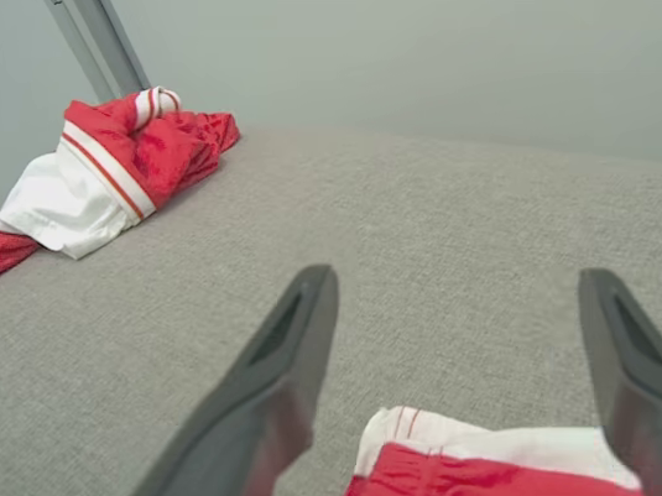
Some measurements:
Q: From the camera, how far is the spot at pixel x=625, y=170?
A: Approx. 36.7 cm.
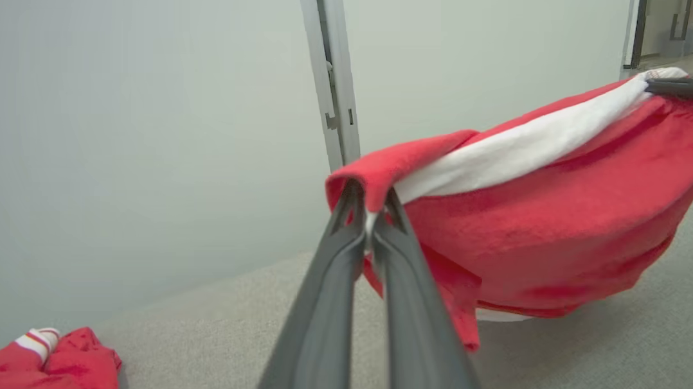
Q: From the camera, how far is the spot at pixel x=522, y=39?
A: Approx. 76.0 cm.
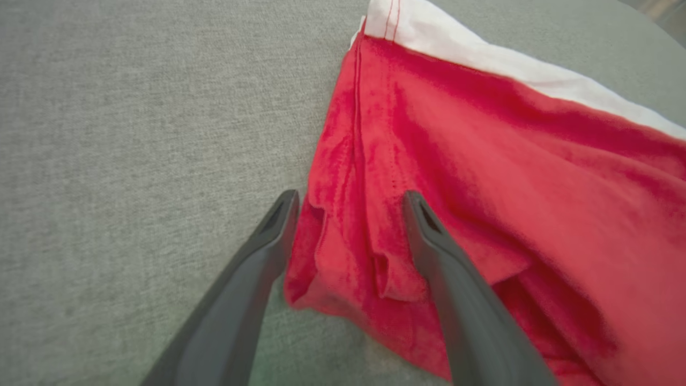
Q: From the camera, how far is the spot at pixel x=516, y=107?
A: Approx. 13.2 cm.
